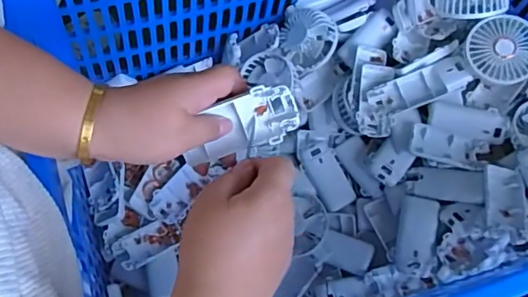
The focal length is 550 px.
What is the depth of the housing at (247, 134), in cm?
42.6
